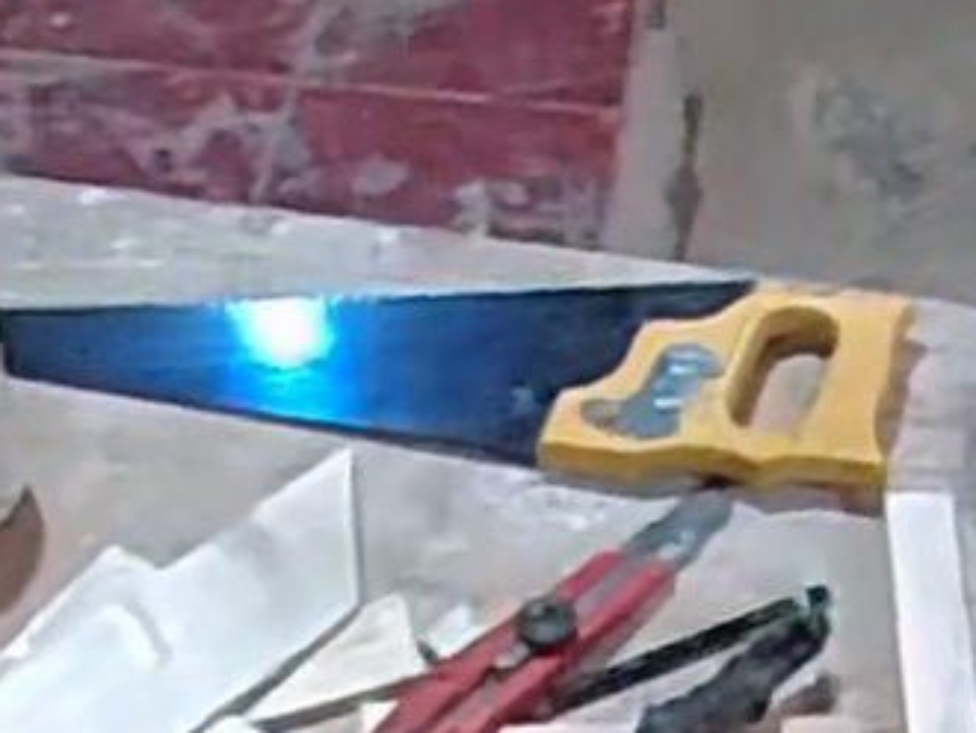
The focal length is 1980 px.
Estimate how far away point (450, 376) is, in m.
0.80
